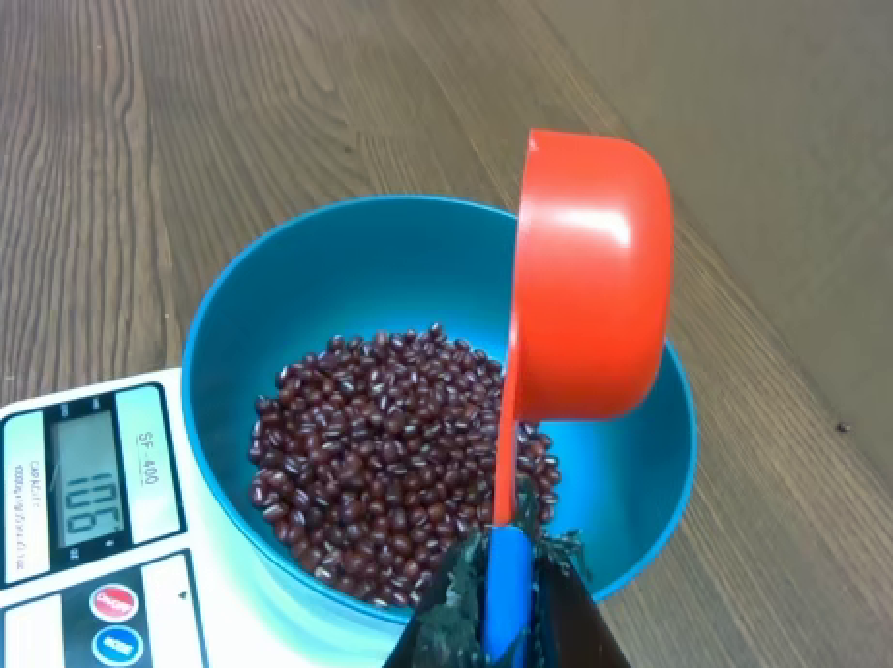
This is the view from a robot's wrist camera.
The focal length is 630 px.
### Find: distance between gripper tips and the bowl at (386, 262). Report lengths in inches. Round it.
It measures 8 inches.

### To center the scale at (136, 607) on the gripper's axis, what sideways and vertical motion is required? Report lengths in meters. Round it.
Go 0.13 meters to the left and 0.10 meters down.

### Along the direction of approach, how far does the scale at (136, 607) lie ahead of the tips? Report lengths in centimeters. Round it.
Around 8 centimeters to go.

